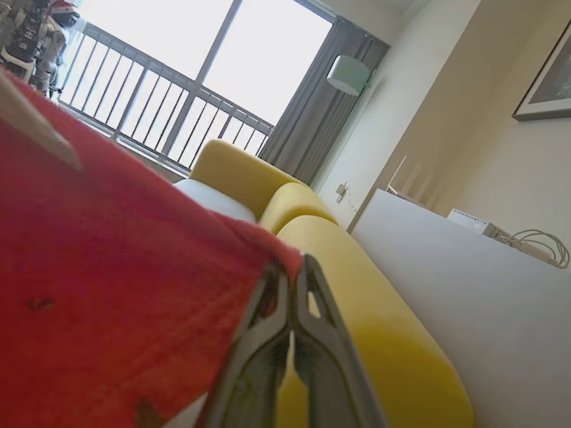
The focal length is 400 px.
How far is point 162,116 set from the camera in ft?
12.259

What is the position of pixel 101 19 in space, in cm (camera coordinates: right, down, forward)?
(-164.0, -174.0, 354.2)

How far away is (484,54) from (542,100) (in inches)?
20.16

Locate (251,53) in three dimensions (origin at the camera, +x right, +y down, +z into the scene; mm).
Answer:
(-296, -1451, 3622)

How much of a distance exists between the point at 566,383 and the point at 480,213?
0.995 metres

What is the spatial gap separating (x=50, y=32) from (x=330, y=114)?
7.192ft

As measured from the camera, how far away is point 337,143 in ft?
11.063

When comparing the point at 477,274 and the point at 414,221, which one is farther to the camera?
the point at 414,221

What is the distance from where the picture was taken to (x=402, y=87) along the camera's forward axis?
2.277 m

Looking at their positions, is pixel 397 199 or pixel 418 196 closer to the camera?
pixel 397 199

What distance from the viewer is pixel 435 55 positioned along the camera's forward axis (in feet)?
6.528

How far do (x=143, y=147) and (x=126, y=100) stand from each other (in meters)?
0.469

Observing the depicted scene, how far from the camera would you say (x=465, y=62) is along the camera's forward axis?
5.832 ft

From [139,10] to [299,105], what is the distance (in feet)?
5.498

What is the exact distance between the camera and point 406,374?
576 mm

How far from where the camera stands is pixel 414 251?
3.721 ft

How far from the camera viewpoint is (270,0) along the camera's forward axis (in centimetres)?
352.8

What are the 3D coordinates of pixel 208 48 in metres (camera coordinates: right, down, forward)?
(-0.684, -1.497, 3.604)

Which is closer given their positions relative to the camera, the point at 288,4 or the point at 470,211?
the point at 470,211

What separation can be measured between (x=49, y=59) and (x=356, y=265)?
8.628ft

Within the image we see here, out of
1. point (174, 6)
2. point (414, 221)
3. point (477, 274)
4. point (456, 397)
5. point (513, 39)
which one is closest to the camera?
point (456, 397)

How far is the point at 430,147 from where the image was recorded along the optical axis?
1822 mm

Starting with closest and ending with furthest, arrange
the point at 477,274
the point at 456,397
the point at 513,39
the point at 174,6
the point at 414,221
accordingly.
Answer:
the point at 456,397 < the point at 477,274 < the point at 414,221 < the point at 513,39 < the point at 174,6
